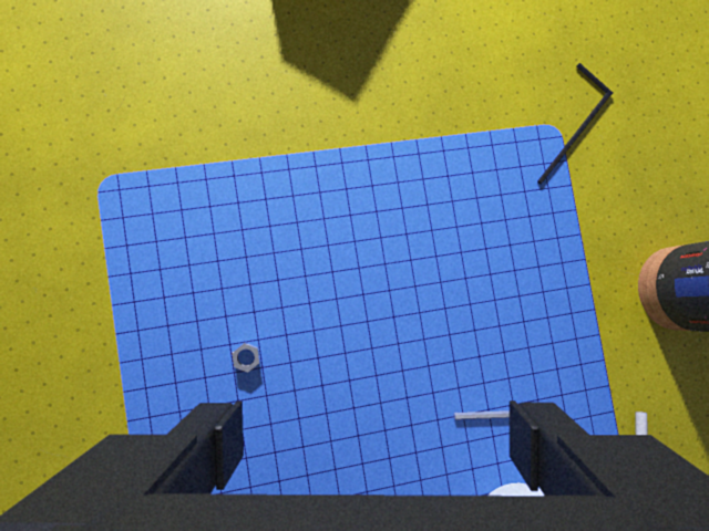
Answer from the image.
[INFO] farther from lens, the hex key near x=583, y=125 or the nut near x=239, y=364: the hex key
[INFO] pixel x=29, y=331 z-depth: 25.9 centimetres
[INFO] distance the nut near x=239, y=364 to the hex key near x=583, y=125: 23.8 centimetres
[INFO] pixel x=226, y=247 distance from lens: 27.6 centimetres
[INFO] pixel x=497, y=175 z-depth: 30.0 centimetres
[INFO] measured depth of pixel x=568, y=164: 30.7 centimetres
